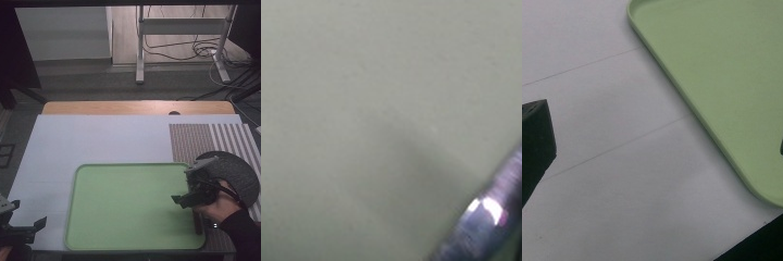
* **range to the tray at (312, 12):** 15.6 centimetres
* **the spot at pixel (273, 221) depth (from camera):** 14.0 centimetres
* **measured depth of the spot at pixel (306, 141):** 14.7 centimetres
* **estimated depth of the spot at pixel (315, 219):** 14.1 centimetres
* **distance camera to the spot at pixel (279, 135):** 14.6 centimetres
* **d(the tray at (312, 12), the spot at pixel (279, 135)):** 4.9 centimetres
